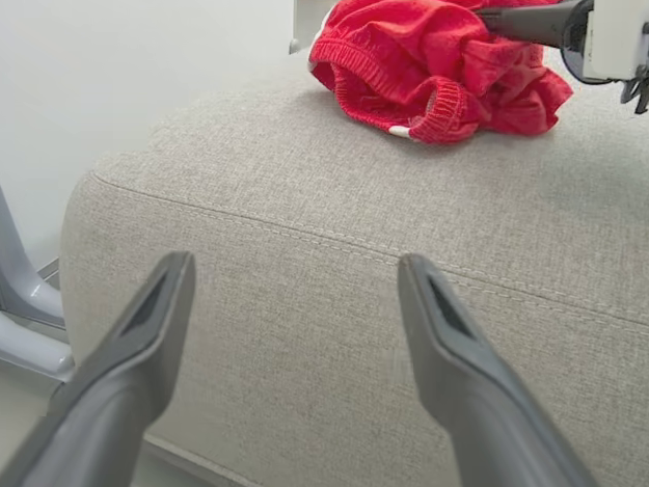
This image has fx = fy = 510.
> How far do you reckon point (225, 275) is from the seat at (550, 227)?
186 mm
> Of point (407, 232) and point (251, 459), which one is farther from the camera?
point (251, 459)
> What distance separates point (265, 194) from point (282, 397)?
128 mm
